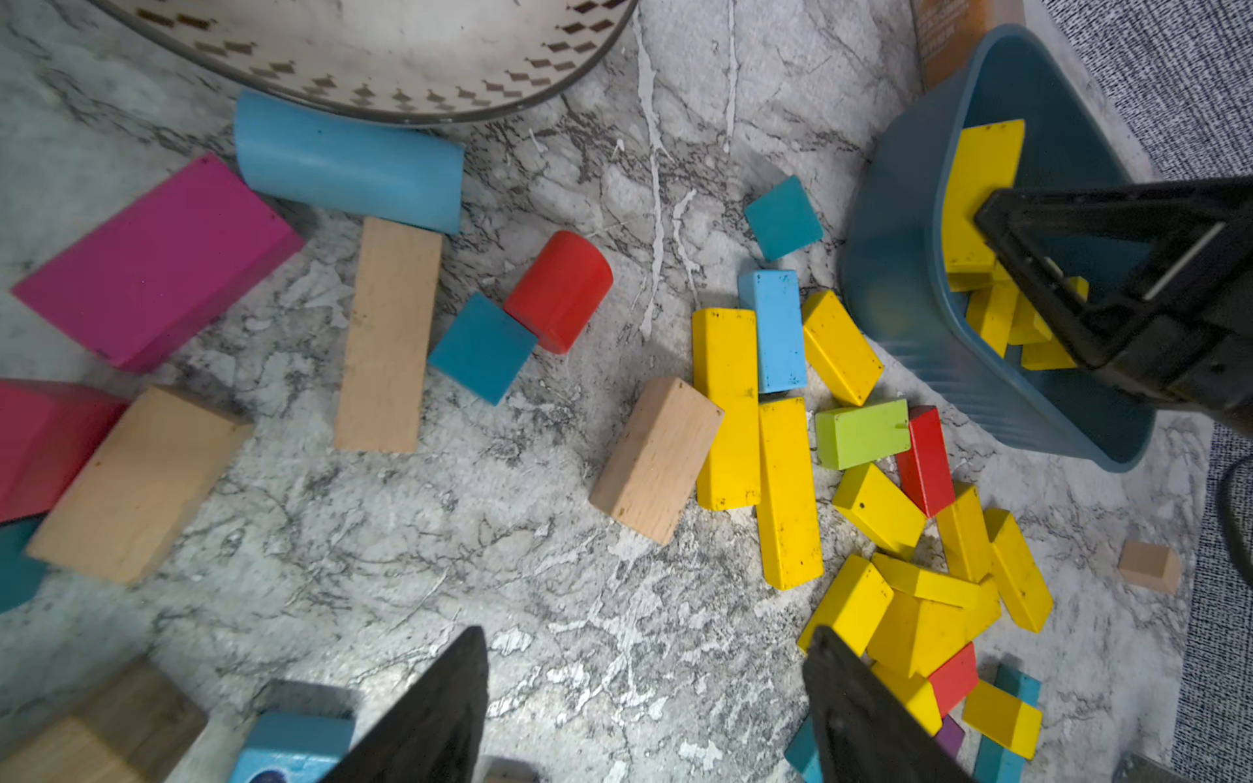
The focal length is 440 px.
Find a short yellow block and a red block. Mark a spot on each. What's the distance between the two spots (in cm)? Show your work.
Short yellow block: at (789, 504), depth ≈ 22.0 cm
Red block: at (555, 300), depth ≈ 16.0 cm
Gap across the image ≈ 13.5 cm
Depth gap = 22.0 − 16.0 = 6.0 cm
Total distance = √(gap across the image² + depth gap²) = √(13.5² + 6.0²) = 14.8 cm
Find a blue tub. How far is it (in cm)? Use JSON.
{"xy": [1054, 412], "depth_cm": 23.0}
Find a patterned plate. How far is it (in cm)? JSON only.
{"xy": [385, 61], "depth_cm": 15.2}
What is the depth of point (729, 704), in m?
0.221
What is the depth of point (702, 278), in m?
0.216
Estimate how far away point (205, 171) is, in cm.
12.8
